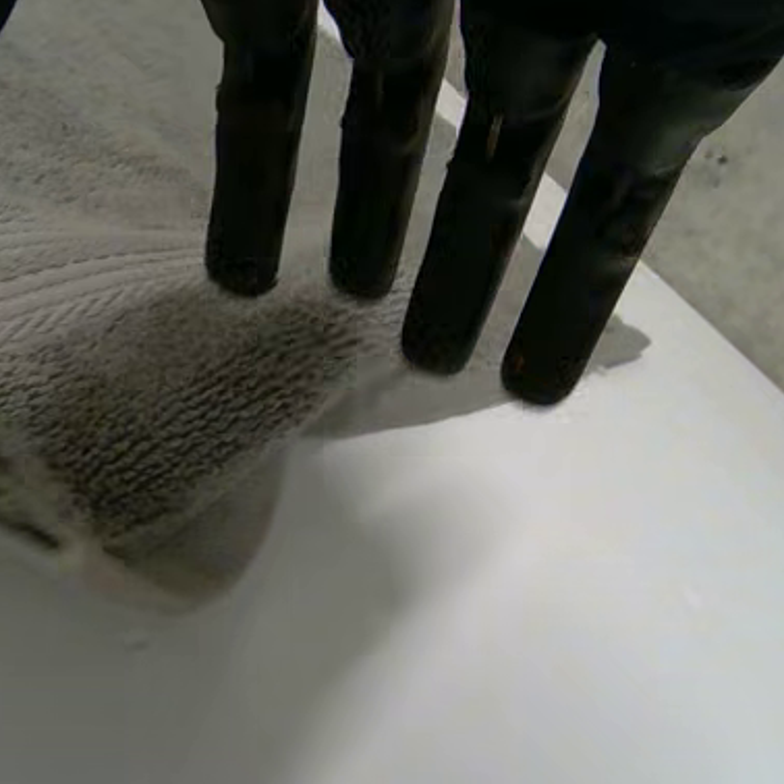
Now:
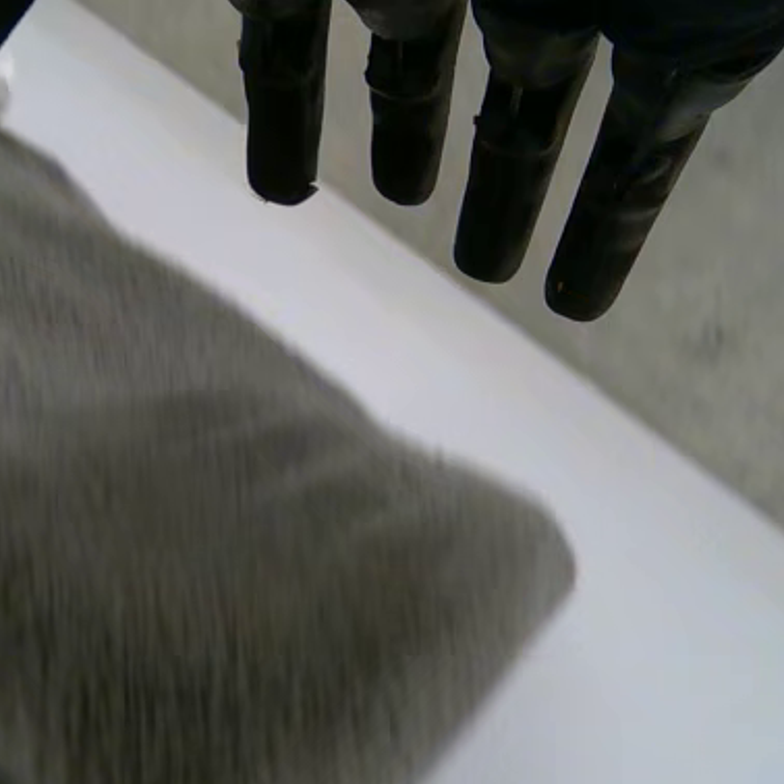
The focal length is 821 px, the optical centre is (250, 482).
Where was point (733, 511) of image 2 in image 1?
[707, 341]
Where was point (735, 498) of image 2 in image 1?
[713, 331]
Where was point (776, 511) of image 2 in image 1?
[754, 347]
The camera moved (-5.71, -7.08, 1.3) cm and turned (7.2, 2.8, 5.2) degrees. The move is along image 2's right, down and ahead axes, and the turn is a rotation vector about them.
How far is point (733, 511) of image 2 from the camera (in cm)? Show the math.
In image 1: (707, 341)
Lens distortion: small
Without the rotation = (707, 341) rotated by (-7.2, -2.8, -5.2) degrees = (640, 410)
Disparity in y = 410 − 511 = -101 px
Pixels from centre = 410 − 482 = -72 px
Depth = (focal length × move down − pixels from centre × move ahead) / disparity = (821 × (-7.08) − (-72) × 1.3) / (-101) = (-5812.68 − (-93.6)) / (-101) = -5719.08 / (-101) = 56.6 cm
